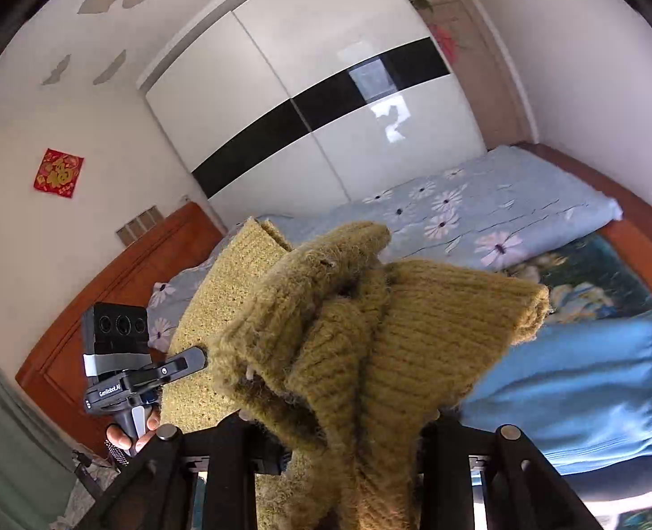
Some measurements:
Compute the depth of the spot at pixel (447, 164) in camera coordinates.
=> Maybe 160.6 centimeters.
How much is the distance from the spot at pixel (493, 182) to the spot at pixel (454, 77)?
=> 95.2 centimeters or so.
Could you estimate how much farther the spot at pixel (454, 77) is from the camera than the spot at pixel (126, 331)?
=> 109.4 centimeters farther.
